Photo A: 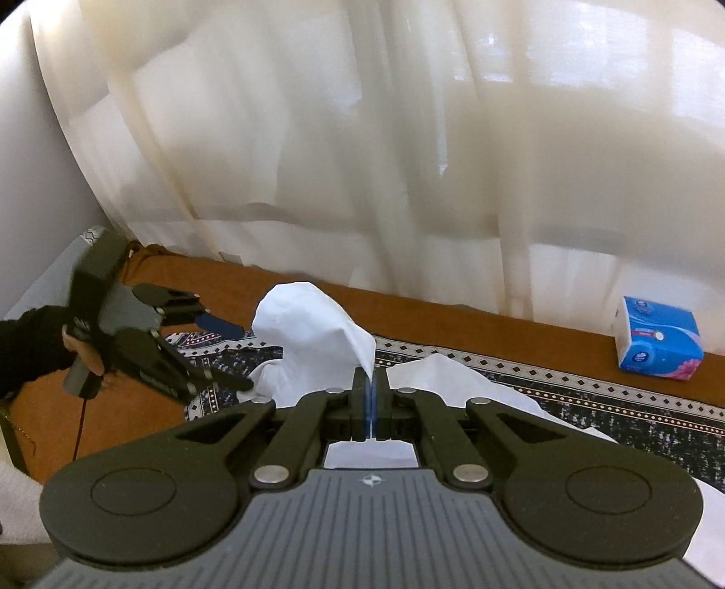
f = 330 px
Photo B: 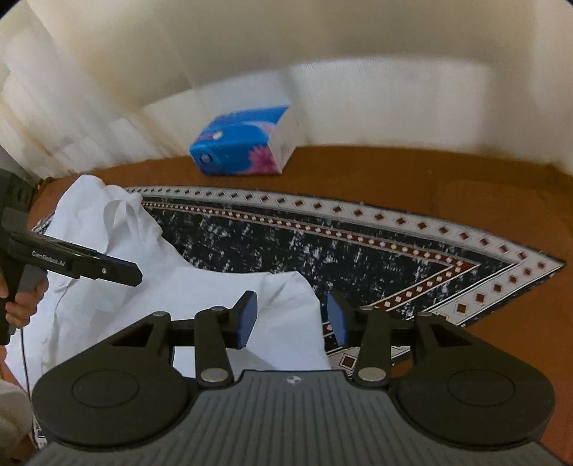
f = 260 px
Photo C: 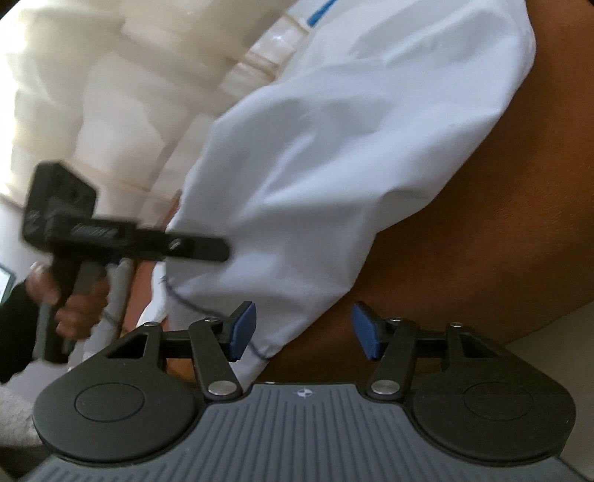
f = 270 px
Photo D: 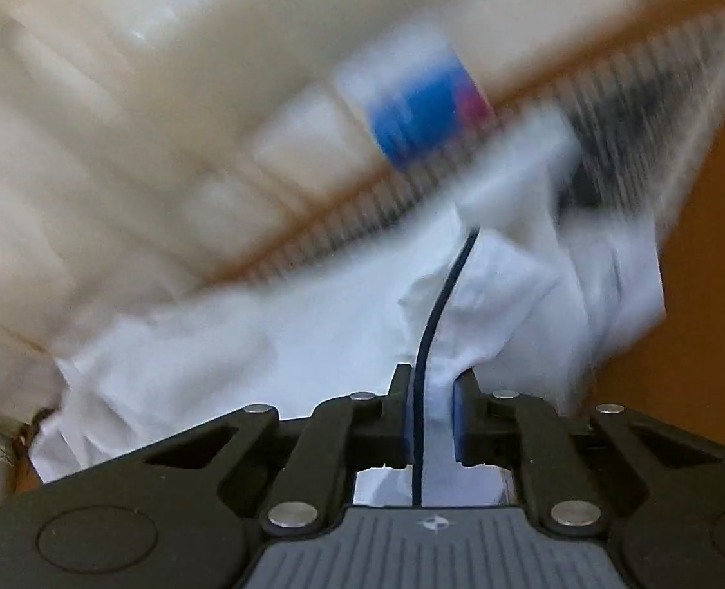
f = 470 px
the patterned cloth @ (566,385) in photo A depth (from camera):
36.3 centimeters
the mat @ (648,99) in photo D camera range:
37.4 centimeters
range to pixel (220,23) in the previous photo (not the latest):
50.5 centimeters
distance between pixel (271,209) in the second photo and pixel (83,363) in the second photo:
26.7 centimeters
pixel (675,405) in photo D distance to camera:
24.1 centimeters
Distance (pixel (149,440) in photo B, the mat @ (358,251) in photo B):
22.9 centimeters
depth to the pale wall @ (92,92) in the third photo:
59.6 centimeters
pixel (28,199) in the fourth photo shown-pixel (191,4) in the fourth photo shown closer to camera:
Pixel (191,4) in the fourth photo shown
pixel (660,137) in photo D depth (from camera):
34.3 centimeters
